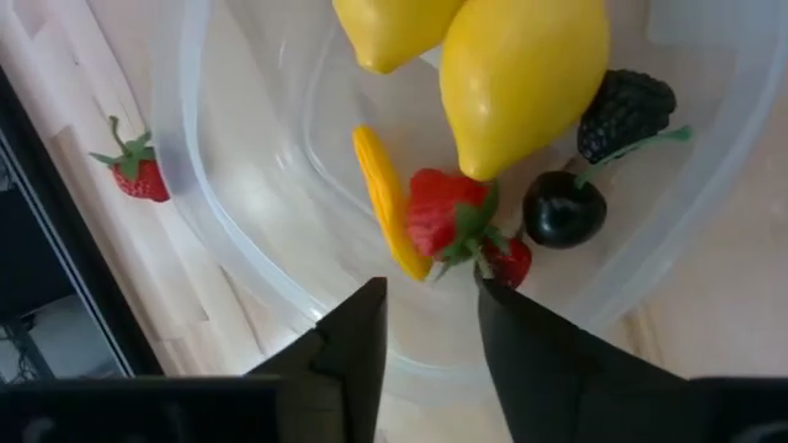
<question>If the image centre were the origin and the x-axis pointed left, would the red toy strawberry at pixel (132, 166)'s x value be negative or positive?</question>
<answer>Positive</answer>
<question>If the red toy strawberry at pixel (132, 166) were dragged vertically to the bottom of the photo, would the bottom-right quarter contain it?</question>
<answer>No</answer>
